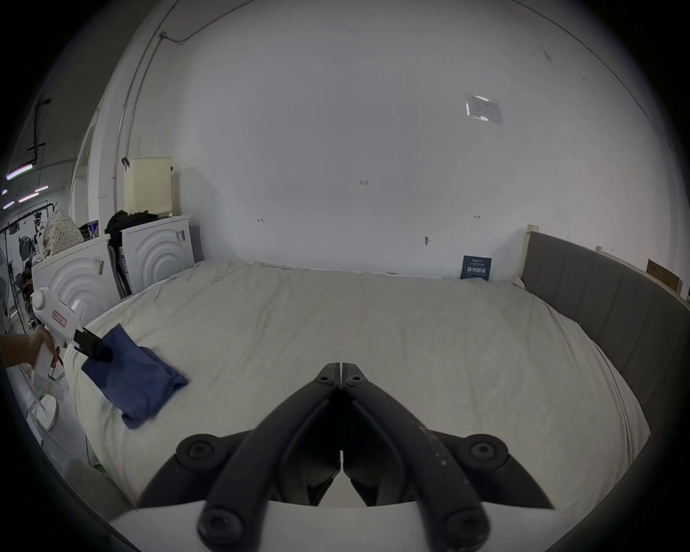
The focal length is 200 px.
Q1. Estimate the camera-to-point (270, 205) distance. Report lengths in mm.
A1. 1123 millimetres.

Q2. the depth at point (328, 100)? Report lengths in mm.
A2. 844 millimetres.

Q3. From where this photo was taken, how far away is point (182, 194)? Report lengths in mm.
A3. 1243 millimetres.

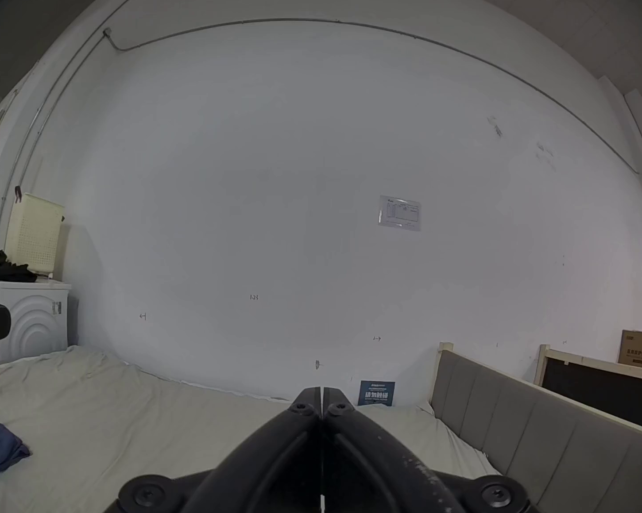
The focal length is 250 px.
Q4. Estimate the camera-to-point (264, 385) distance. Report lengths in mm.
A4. 1088 millimetres.

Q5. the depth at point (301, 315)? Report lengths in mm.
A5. 1150 millimetres.

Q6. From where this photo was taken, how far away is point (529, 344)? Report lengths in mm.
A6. 1133 millimetres.

